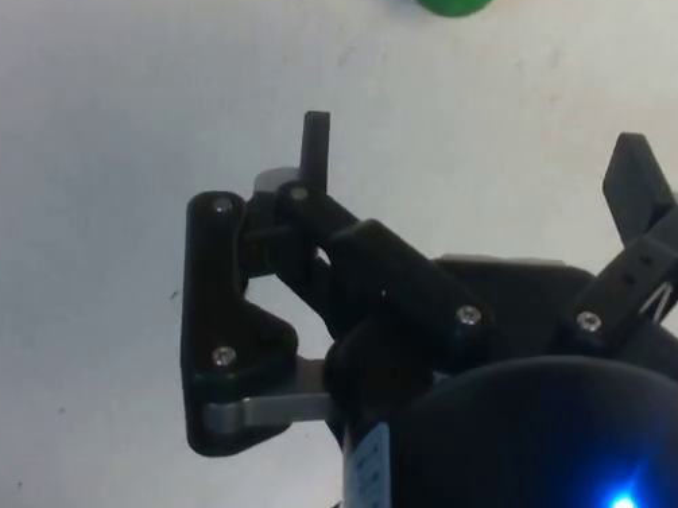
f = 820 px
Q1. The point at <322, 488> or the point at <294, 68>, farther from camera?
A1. point at <322, 488>

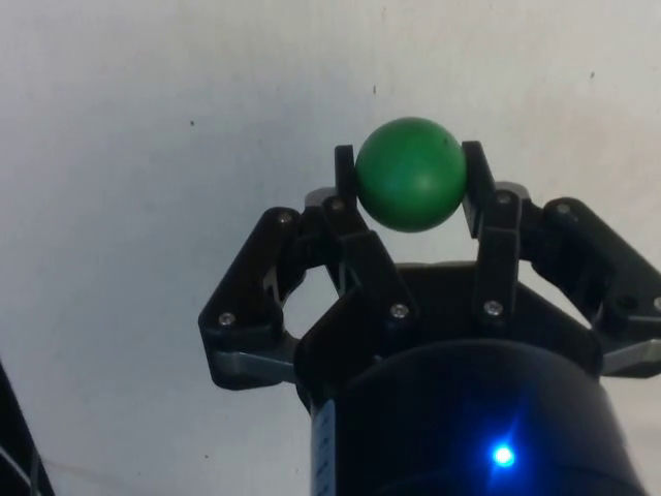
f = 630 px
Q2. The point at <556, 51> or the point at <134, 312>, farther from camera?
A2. point at <134, 312>

